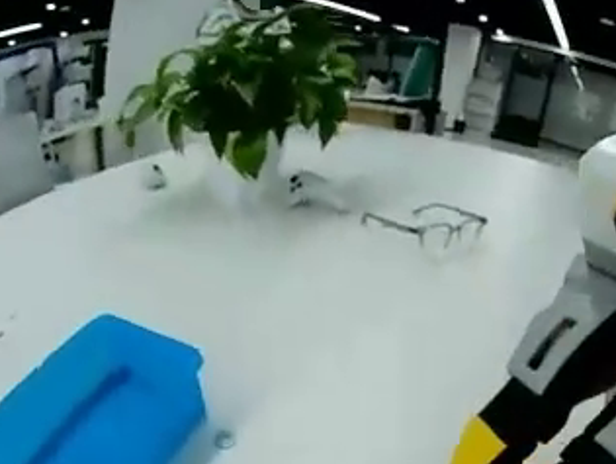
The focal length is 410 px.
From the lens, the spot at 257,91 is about 53.8 cm away.
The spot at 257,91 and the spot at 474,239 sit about 38.6 cm from each other.
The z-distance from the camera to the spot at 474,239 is 58.8 cm.
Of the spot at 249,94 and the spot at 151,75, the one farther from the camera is the spot at 151,75.
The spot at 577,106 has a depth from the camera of 463.1 cm.
